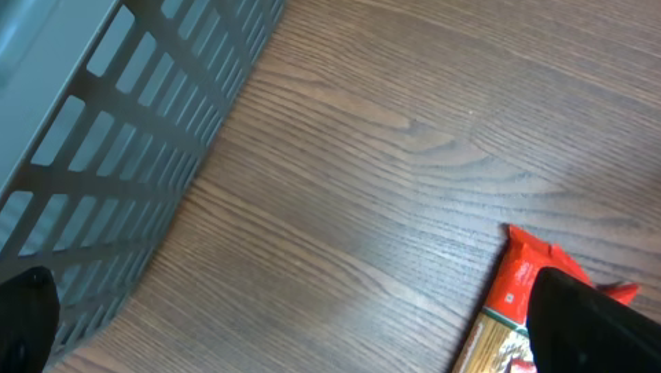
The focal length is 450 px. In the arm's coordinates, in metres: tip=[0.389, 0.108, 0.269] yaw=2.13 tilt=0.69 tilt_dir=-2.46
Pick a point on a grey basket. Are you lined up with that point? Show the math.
Grey basket: at (59, 25)
Spot straight below the gripper: (317, 253)
Error right in the image ≈ -0.073 m
Error up in the image ≈ 0.074 m
Image right, in the arm's axes = (cos(yaw), sin(yaw)) = (cos(2.13), sin(2.13)) = (-0.531, 0.848)
Image up, in the arm's axes = (-sin(yaw), cos(yaw)) = (-0.848, -0.531)
Move = error right × image right + error up × image up = -0.073 × (-0.531, 0.848) + 0.074 × (-0.848, -0.531) = (-0.024, -0.101) m
Goal = tip + move = (0.389, 0.108) + (-0.024, -0.101) = (0.365, 0.007) m
Distance to move = √((-0.024)² + (-0.101)²) = 0.104 m
Lined up (within 0.02 m)? 0.104 ≥ 0.02, so no
